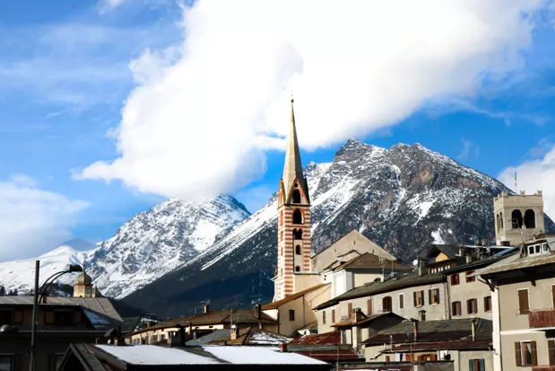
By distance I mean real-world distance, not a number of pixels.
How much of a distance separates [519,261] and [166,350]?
24930 millimetres

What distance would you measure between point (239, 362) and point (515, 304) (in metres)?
21.1

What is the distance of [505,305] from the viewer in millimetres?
59317

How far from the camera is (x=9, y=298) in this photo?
230 ft

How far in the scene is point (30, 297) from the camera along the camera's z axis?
75.2 m

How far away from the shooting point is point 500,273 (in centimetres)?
5892

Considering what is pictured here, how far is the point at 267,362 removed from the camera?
48.1m

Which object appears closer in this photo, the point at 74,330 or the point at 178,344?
the point at 178,344

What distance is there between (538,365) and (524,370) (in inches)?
67.6

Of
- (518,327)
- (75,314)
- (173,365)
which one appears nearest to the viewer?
(173,365)

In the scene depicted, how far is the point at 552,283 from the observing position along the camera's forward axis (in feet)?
181

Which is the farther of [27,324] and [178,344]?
[27,324]

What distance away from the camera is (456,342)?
68.0 metres

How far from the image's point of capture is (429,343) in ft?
232

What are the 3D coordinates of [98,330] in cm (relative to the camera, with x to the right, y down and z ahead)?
(-1403, 1130, 6863)

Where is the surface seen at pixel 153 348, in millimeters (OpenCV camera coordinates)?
(-6953, 9119, 49253)

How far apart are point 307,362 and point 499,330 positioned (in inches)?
675

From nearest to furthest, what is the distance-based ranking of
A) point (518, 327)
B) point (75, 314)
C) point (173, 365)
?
1. point (173, 365)
2. point (518, 327)
3. point (75, 314)

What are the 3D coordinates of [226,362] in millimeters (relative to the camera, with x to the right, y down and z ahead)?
(-2745, 9490, 47056)

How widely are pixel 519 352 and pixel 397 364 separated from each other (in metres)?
9.37

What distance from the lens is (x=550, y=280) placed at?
5530cm

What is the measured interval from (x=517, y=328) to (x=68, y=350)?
29188mm

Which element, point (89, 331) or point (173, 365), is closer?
point (173, 365)
